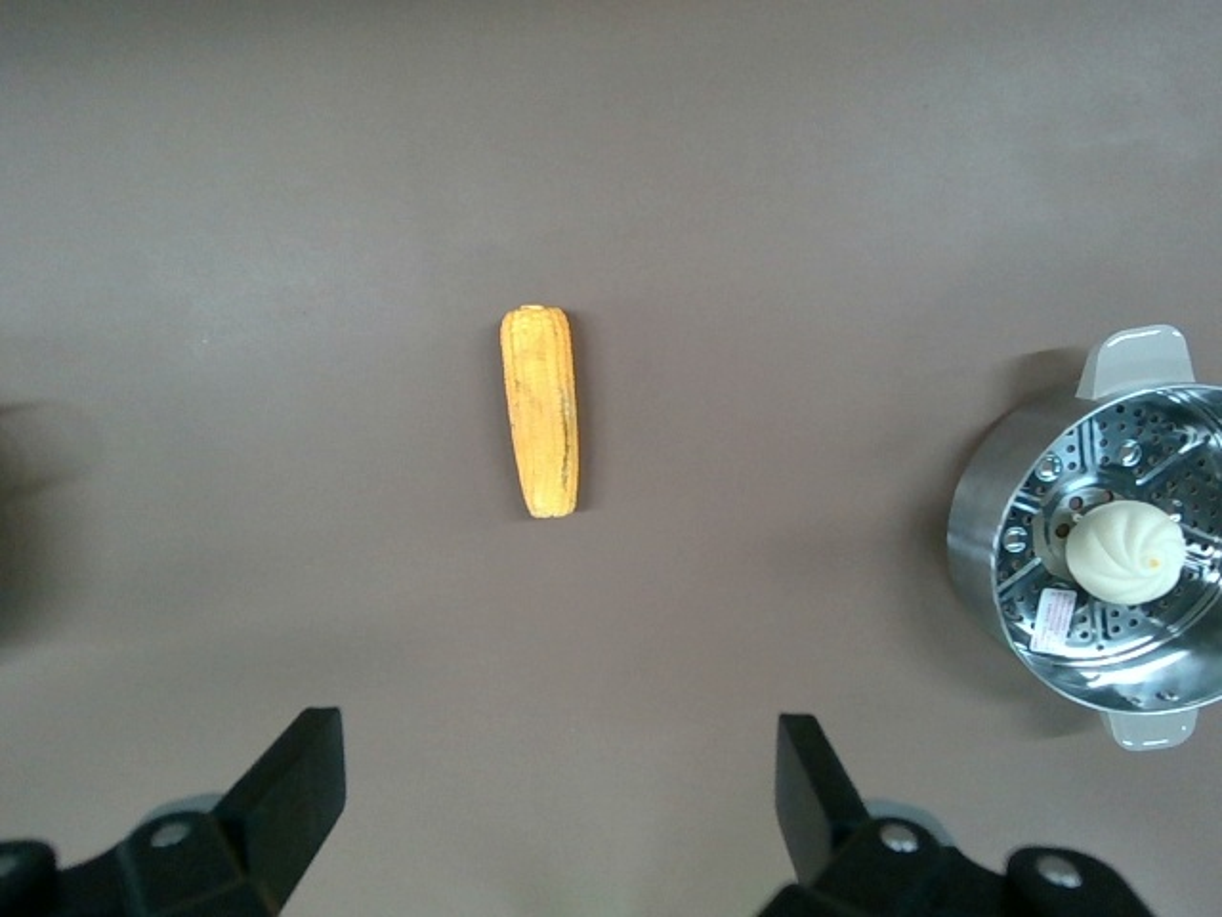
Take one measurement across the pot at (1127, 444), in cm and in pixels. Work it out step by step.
Physical size ≈ 25.5 cm
Opposite edges: (1084, 365), (1084, 703)
Size in the image = 703 - 365 = 338 px
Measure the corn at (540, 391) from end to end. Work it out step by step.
Physical size ≈ 15.3 cm
Opposite edges: (532, 307), (553, 516)
Size in the image = sqrt((553 - 532)^2 + (516 - 307)^2) = 210 px
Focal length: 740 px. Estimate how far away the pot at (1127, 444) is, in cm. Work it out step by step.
Depth = focal length * physical size / size in the image = 740 * 25.5 / 338 = 55.8 cm
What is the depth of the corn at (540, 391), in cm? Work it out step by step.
Depth = focal length * physical size / size in the image = 740 * 15.3 / 210 = 53.9 cm
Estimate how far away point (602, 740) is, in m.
0.63
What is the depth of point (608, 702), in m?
0.62
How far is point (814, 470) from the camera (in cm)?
57.9
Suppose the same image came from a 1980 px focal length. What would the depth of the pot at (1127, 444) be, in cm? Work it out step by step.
Depth = focal length * physical size / size in the image = 1980 * 25.5 / 338 = 149.4 cm
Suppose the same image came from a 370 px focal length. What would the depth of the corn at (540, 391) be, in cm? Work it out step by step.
Depth = focal length * physical size / size in the image = 370 * 15.3 / 210 = 27.0 cm
